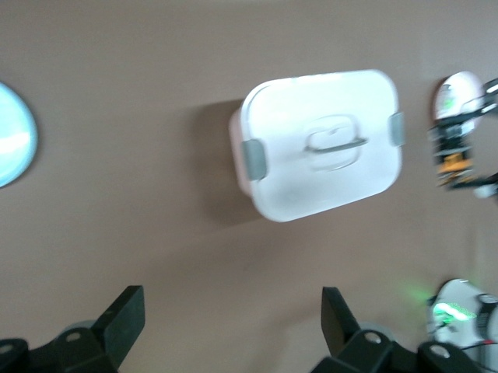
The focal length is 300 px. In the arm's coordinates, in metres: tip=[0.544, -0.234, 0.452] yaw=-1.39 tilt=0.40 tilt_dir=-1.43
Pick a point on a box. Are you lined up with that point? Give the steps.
Box: at (320, 144)
Spot straight below the gripper: (155, 200)
Offset right in the picture ≈ 0.269 m
Offset up in the picture ≈ 0.101 m
Picture right, in the arm's axes = (cos(yaw), sin(yaw)) = (cos(-1.39), sin(-1.39)) = (0.180, -0.984)
Picture up, in the arm's axes = (-sin(yaw), cos(yaw)) = (0.984, 0.180)
Move = offset right * picture right + offset up * picture up = 0.269 * (0.180, -0.984) + 0.101 * (0.984, 0.180) = (0.148, -0.247) m
Goal = tip + move = (0.544, -0.234) + (0.148, -0.247) = (0.692, -0.481) m
Length of the move = sqrt(0.148^2 + (-0.247)^2) = 0.288 m
Lined up (within 0.02 m)? 0.288 >= 0.02, so no
